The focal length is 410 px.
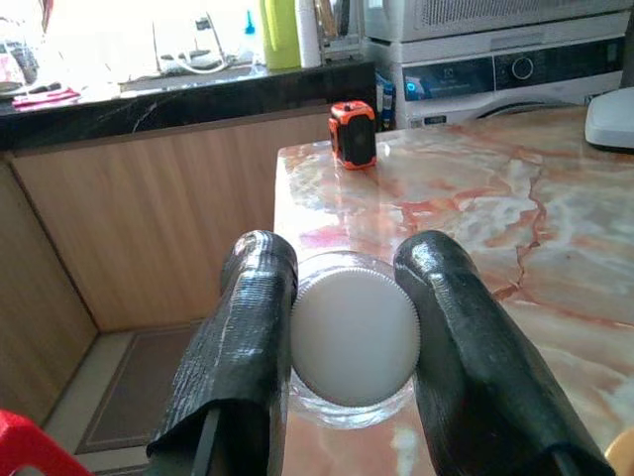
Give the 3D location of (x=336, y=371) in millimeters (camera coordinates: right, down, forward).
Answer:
(3, 26, 79)

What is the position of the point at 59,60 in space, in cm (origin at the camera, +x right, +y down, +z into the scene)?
(-89.9, -60.1, 137.0)

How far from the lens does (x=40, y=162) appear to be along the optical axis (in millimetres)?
1114

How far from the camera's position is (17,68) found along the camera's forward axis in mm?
1299

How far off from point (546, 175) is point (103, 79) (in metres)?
1.467

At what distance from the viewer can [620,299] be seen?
1.038 feet

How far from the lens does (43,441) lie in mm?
706

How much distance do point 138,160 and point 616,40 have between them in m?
1.234

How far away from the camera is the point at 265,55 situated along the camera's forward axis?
1126 millimetres

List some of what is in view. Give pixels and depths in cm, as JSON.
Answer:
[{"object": "white lid", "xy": [356, 338], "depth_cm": 8.0}]

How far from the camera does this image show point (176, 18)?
1.370 meters

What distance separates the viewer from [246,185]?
3.838 ft

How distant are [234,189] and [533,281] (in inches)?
37.51

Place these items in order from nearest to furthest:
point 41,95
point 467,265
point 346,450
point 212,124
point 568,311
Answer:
point 467,265, point 346,450, point 568,311, point 212,124, point 41,95

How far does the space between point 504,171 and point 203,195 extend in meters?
0.864

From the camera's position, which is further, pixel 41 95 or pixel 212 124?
pixel 41 95

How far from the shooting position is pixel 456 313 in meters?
0.070
